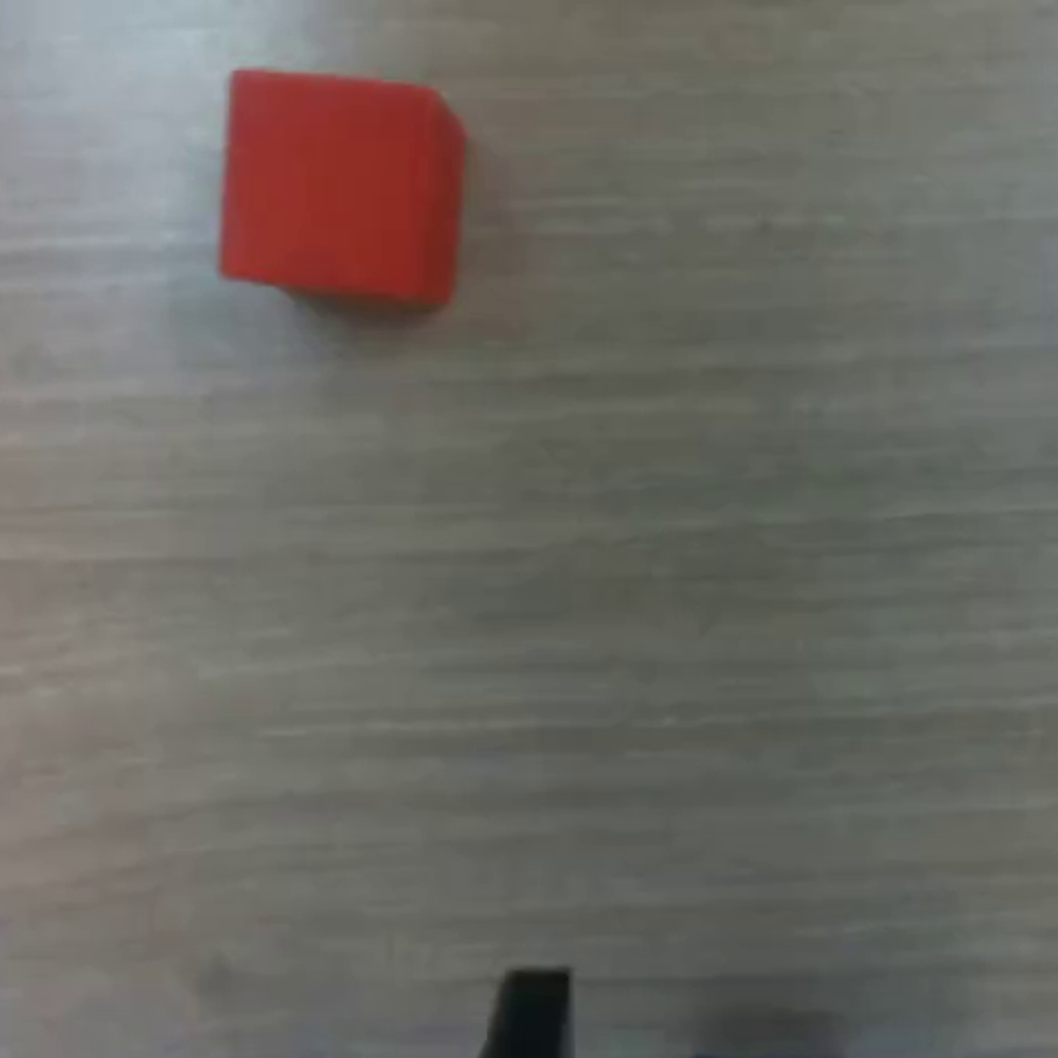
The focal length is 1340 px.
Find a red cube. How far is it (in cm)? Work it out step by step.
Location: (344, 166)
Opposite edges: (225, 175), (460, 197)
Apparent span = √((460 − 225)² + (197 − 175)²) = 236 px
Physical span ≈ 3.1 cm
Depth = focal length × physical span / apparent span = 1340 × 3.1 / 236 = 17.6 cm
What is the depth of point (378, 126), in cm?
16.7
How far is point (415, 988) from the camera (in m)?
0.208
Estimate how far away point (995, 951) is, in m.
0.207
